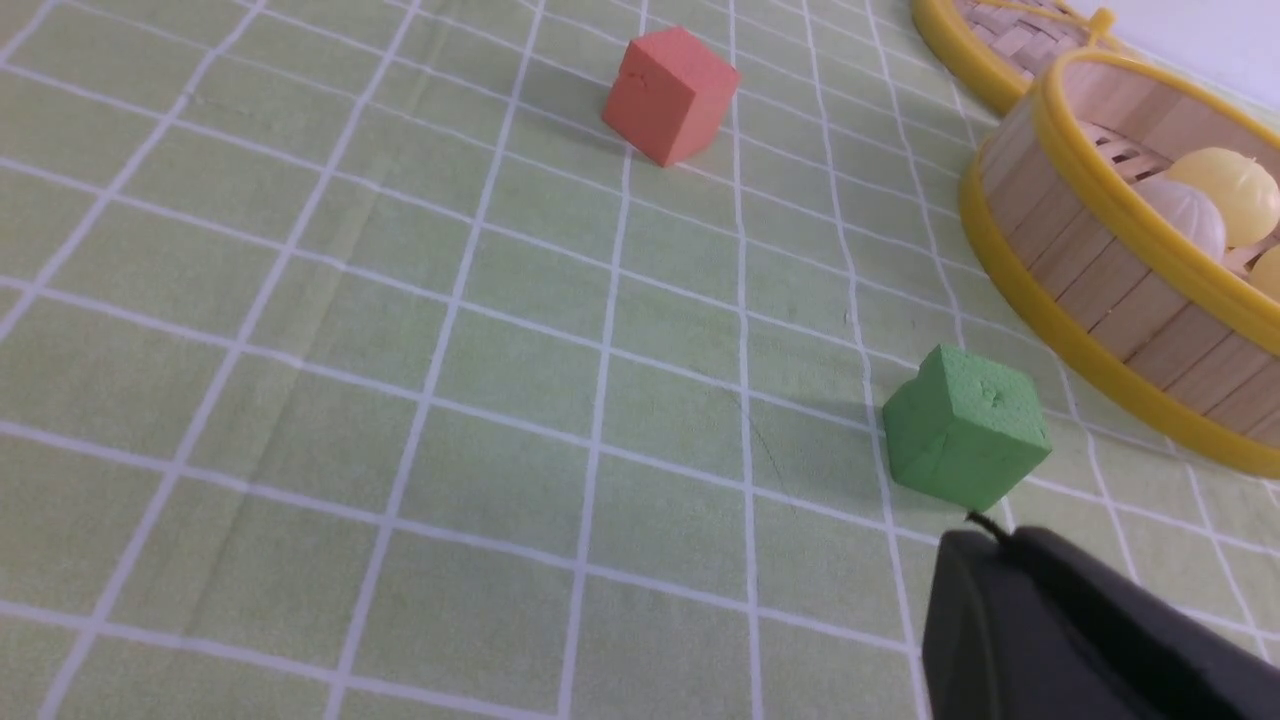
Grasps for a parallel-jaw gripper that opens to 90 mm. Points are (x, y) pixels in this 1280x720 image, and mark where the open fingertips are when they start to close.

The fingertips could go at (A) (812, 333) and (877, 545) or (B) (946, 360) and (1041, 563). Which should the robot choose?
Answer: B

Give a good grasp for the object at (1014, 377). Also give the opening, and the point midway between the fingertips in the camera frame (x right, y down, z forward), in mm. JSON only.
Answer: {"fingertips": [[847, 385], [1038, 478]], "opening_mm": 71, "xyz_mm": [97, 20, 293]}

